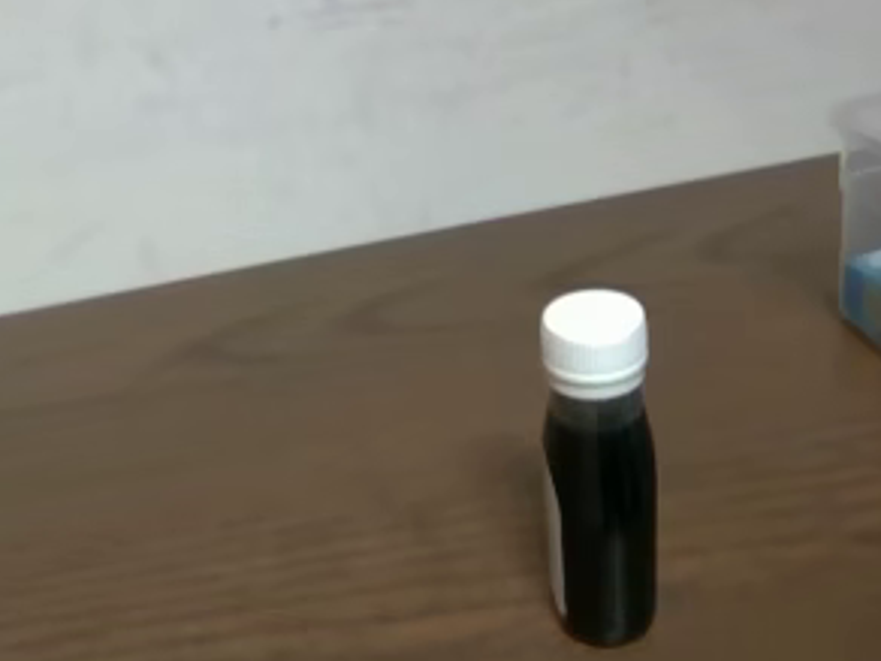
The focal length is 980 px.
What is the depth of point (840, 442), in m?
0.39
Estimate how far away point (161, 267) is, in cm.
61.0
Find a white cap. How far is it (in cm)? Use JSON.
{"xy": [595, 318], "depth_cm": 27.8}
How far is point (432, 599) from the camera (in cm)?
35.1
